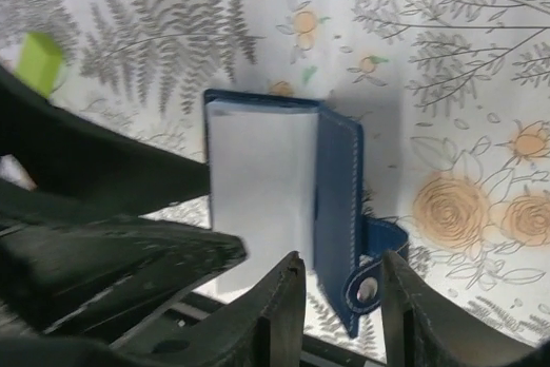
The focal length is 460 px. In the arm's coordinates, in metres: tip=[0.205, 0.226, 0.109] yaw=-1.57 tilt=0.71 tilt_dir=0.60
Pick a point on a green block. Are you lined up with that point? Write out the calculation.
Green block: pixel (42, 58)
Where the gripper would land if it went straight down: (432, 183)
Gap right in the image: about -0.284 m
Gap up in the image: about 0.067 m
Image right, in the arm's axes = (cos(yaw), sin(yaw)) = (cos(-1.57), sin(-1.57)) = (0.001, -1.000)
Image up, in the arm's axes = (-sin(yaw), cos(yaw)) = (1.000, 0.001)
Move = gap right * image right + gap up * image up = -0.284 * (0.001, -1.000) + 0.067 * (1.000, 0.001) = (0.067, 0.284) m
Target = tip + move = (0.205, 0.226) + (0.067, 0.284) = (0.272, 0.510) m
Distance to move = sqrt(0.067^2 + 0.284^2) = 0.292 m
Lined up (within 0.02 m)? 0.292 >= 0.02, so no
